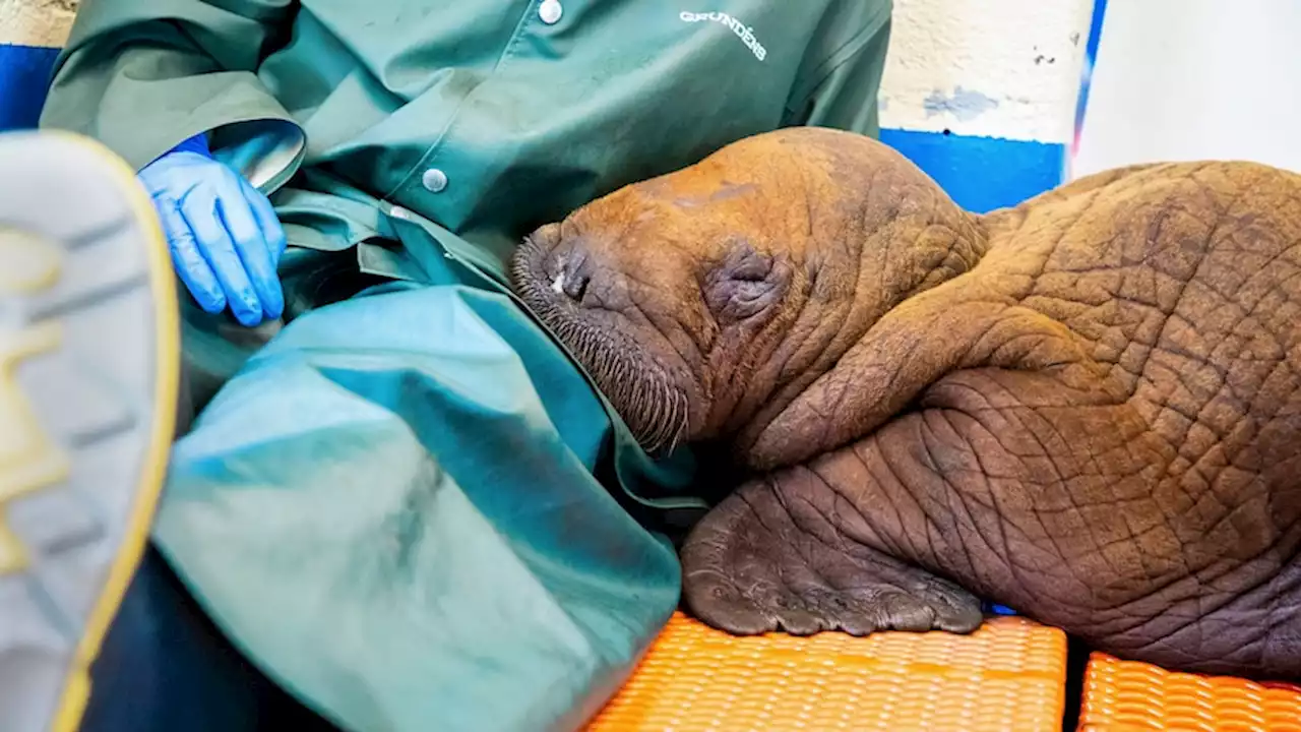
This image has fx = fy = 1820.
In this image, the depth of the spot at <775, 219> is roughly 1.481 m.
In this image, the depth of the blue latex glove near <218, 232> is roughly 1.396 m.
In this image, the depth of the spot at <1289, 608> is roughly 1.378 m.
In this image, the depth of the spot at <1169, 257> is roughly 1.432 m.
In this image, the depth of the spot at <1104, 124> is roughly 2.069 m.
